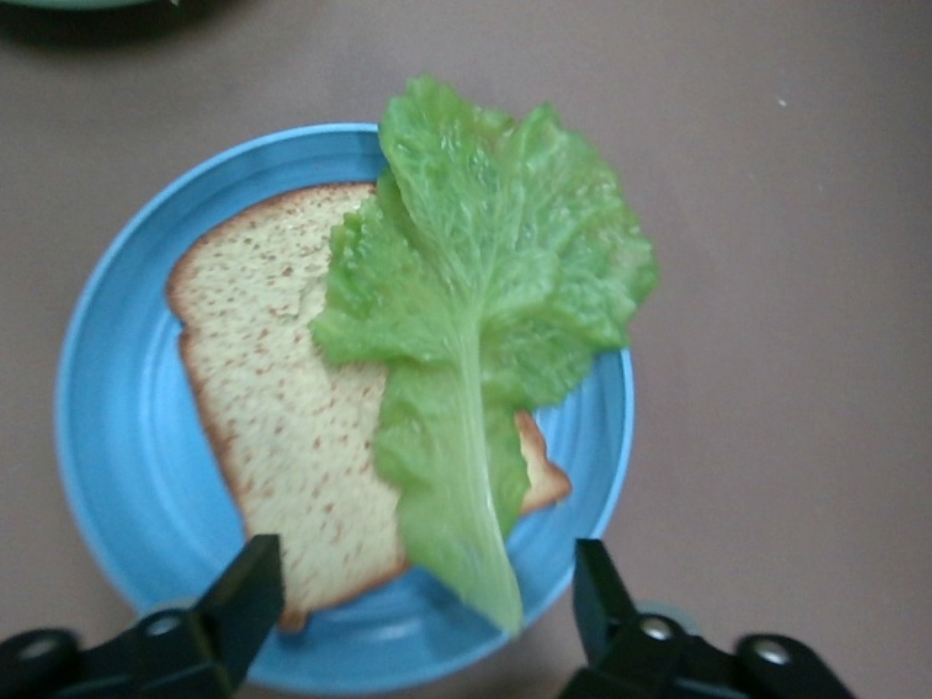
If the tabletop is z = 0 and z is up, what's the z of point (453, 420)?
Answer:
4.8 cm.
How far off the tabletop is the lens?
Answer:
23.0 cm.
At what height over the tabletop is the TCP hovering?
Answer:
6.2 cm.
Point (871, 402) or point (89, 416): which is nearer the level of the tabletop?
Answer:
Point (871, 402).
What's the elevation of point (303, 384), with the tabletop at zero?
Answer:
2.9 cm.
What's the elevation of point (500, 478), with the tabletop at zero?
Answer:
4.2 cm.
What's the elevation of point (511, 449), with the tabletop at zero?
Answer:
3.9 cm.
